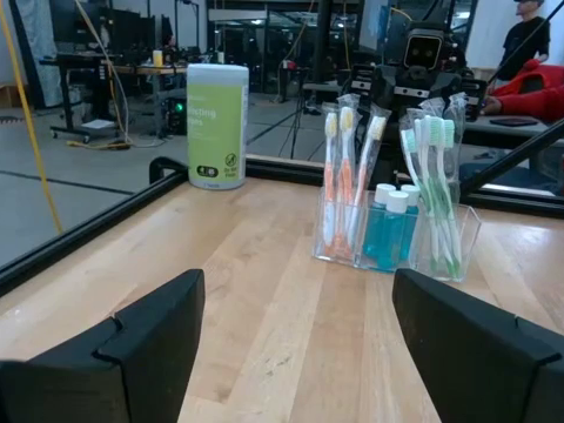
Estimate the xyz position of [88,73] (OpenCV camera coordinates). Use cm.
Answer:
(-220.7, -157.5, 422.5)

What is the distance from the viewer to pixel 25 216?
239.9 centimetres

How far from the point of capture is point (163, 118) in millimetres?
4654

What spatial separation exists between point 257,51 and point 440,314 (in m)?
4.42

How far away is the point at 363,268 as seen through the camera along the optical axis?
468mm

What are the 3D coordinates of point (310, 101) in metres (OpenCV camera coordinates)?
(0.102, -0.397, 1.387)

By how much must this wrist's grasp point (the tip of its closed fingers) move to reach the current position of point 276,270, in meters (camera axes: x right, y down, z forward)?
(-0.011, 0.050, 0.338)

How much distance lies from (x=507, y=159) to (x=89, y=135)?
14.716ft

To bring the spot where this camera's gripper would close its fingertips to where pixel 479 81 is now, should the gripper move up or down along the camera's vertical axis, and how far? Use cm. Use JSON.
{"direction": "up", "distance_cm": 19.2}

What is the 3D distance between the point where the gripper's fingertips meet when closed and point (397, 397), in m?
0.23

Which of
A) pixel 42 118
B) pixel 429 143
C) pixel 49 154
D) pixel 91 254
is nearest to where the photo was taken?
pixel 429 143

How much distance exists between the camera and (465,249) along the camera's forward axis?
1.510 feet

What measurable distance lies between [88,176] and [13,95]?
10.596 feet

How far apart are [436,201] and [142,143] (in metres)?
4.35

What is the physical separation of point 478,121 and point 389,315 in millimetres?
1072

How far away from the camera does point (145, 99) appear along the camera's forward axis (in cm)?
467.8

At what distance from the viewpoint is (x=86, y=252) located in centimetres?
45.3

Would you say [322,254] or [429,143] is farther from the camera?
[322,254]

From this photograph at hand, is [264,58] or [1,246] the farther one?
[264,58]

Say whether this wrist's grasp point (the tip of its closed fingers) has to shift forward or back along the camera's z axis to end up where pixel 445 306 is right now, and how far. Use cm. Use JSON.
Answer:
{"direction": "back", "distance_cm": 2.7}

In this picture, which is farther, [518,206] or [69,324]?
[518,206]

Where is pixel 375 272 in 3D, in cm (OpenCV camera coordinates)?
(11.2, 7.3, 46.3)

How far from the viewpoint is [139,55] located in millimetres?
4114

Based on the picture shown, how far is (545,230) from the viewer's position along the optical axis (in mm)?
623

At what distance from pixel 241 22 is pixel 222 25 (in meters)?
0.20

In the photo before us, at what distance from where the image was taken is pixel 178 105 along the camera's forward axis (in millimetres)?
4536

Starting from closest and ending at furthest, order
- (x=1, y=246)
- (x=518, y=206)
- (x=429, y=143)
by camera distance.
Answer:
(x=429, y=143), (x=518, y=206), (x=1, y=246)
